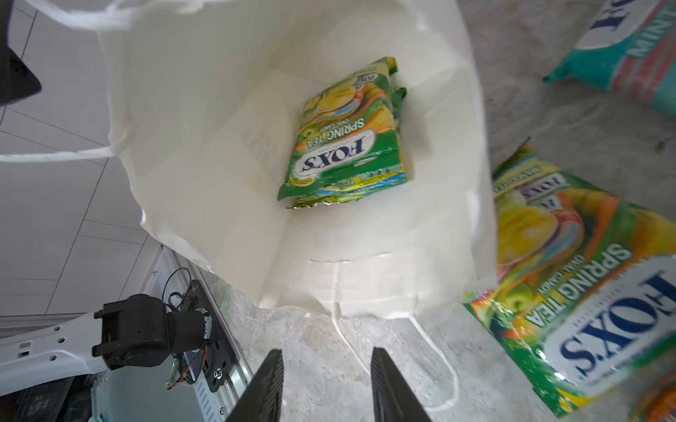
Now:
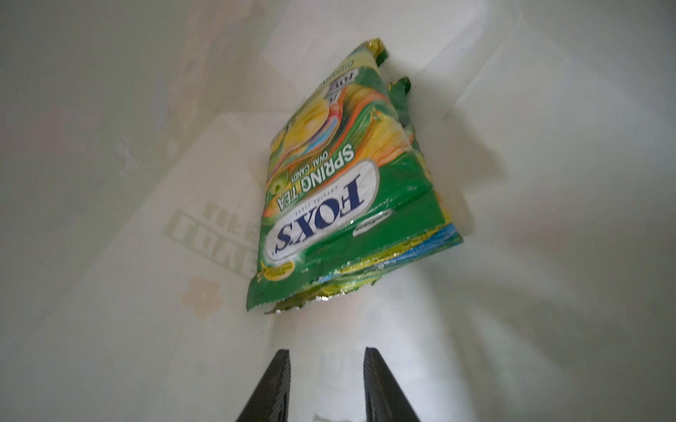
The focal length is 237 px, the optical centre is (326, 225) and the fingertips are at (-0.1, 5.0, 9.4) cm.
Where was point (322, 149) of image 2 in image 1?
[345, 117]
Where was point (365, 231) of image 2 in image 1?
[361, 164]
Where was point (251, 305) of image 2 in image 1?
[281, 197]
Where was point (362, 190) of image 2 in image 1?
[364, 144]
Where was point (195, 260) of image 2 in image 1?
[253, 161]
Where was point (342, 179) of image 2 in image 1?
[354, 137]
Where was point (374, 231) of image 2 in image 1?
[365, 166]
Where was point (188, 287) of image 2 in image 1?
[248, 176]
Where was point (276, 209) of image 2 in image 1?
[305, 146]
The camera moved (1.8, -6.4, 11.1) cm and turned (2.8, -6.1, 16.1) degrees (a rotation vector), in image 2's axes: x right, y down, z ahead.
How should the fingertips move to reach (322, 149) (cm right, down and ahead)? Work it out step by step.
Match in image 1: (345, 117)
Lens distortion: small, but non-square pixels can throw off triangulation
Estimated depth ≈ 16.8 cm
Right of the camera ≈ -0.3 cm
Down from the camera ≈ -5.1 cm
Offset = (right, down, depth) − fingertips = (-0.3, -5.1, 16.8) − (-0.1, 5.0, 9.4) = (-0.2, -10.1, 7.4) cm
Between the fingers? no
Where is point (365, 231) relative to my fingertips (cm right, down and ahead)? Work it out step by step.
Match in image 1: (361, 164)
Lens distortion: small, but non-square pixels can throw off triangulation
Estimated depth ≈ 13.4 cm
Right of the camera = (x − centre x) × depth / focal length = (365 − 326) × 13.4 / 237 = 2.2 cm
Down from the camera = (y − centre y) × depth / focal length = (231 − 225) × 13.4 / 237 = 0.3 cm
Offset = (right, down, depth) − fingertips = (2.2, 0.3, 13.4) − (-0.1, 5.0, 9.4) = (2.3, -4.7, 4.0) cm
Between the fingers? no
